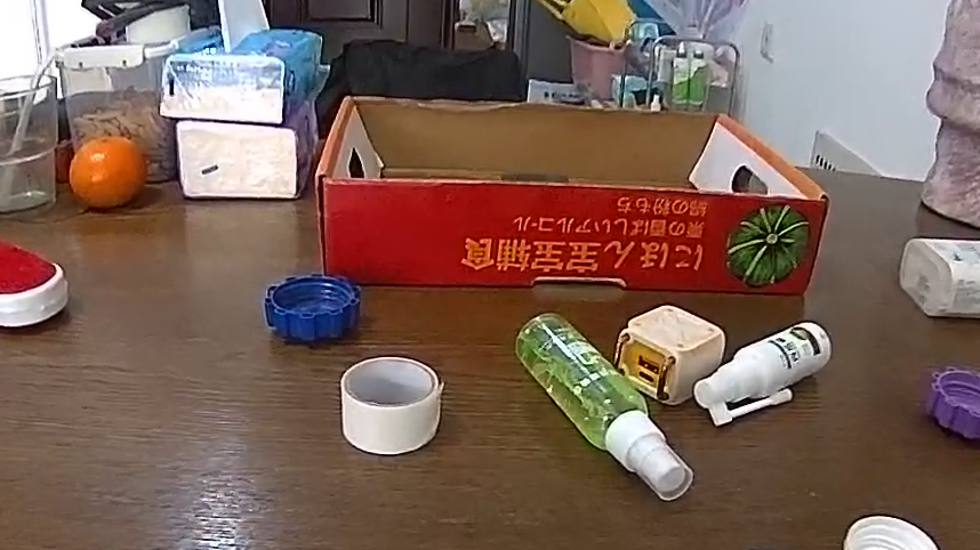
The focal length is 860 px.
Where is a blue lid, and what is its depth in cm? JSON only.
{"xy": [312, 307], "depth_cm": 49.0}
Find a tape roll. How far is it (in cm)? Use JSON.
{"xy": [390, 403], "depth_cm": 40.4}
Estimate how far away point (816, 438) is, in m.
0.406
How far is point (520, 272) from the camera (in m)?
0.537
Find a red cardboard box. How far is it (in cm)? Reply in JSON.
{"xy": [569, 255], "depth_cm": 53.2}
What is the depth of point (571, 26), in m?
2.845
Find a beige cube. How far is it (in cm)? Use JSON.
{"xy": [671, 354], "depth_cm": 41.5}
